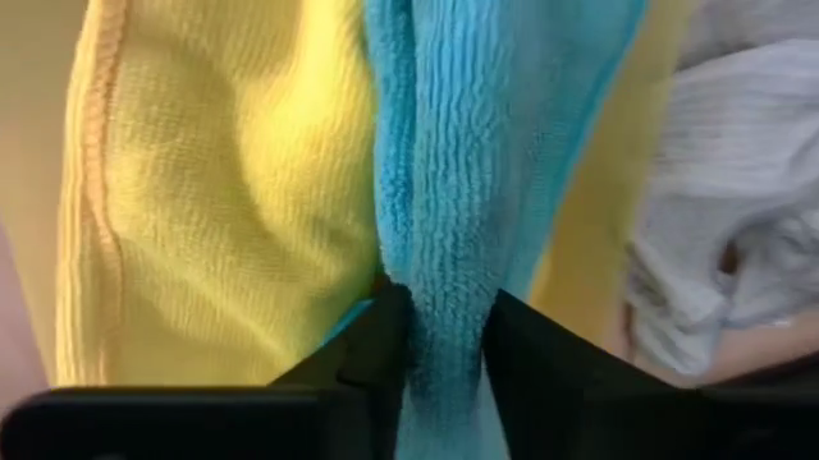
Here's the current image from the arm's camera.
[INFO] the cloth at 220,248 left/right from fingers: 0.06 meters left
[INFO] fingertip-to-turquoise towel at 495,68 distance: 0.06 meters
[INFO] Camera frame vertical offset sign from the tool axis for the cloth at 220,248: Up
